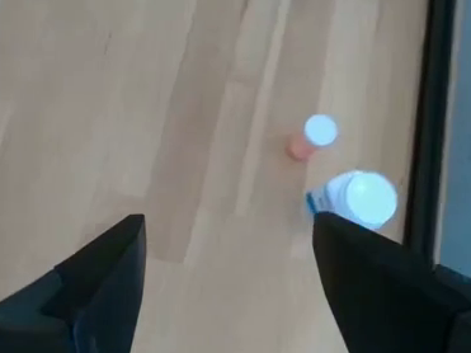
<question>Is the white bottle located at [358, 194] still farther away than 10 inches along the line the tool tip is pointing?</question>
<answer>No</answer>
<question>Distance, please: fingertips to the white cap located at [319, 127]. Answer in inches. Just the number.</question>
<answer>9.8</answer>
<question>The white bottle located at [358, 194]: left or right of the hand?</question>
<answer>right</answer>
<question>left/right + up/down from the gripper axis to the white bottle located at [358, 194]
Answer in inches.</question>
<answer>right by 4.2; down by 2.8</answer>
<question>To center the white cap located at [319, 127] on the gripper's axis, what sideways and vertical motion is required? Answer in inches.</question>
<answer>right by 3.5; down by 1.3</answer>
